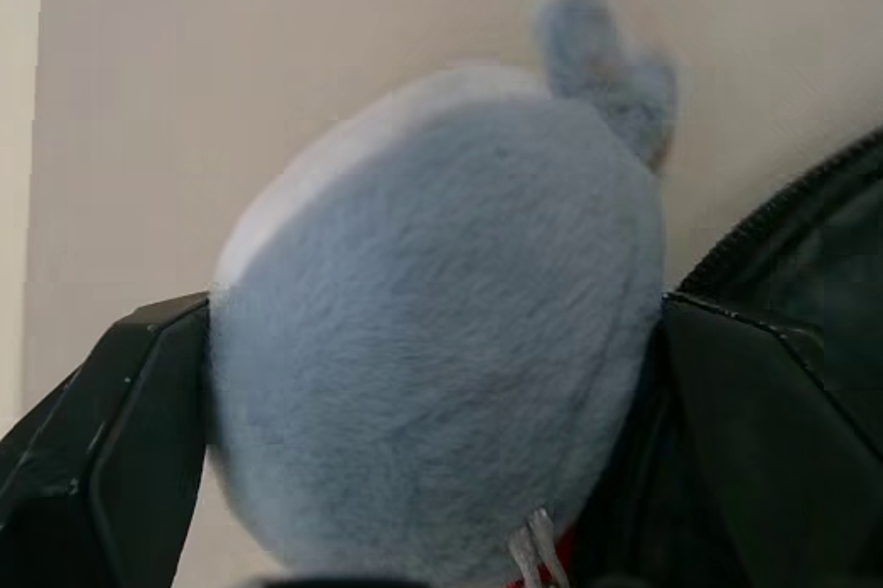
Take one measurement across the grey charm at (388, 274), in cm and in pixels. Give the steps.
Physical size ≈ 6.2 cm
Opposite edges: (223, 250), (655, 314)
Size in the image = √((655 − 223)² + (314 − 250)²) = 437 px
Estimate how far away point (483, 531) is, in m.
0.086
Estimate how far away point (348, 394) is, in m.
0.081
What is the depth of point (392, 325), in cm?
8.0
